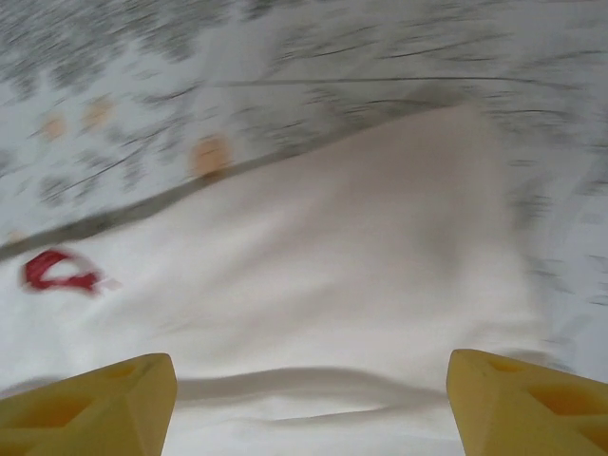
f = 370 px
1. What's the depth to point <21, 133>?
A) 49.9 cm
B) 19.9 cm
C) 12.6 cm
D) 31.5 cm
B)
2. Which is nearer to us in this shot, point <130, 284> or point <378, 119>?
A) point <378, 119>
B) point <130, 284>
A)
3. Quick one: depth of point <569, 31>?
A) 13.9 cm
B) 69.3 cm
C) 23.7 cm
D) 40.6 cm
A)
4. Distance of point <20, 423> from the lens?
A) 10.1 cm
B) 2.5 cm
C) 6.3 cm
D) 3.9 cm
C)
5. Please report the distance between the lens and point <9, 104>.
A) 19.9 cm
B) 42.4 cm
A)
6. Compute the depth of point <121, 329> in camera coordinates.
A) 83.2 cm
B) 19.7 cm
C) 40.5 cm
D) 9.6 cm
B)
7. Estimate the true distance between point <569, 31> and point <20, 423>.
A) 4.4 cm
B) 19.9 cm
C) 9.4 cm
B)
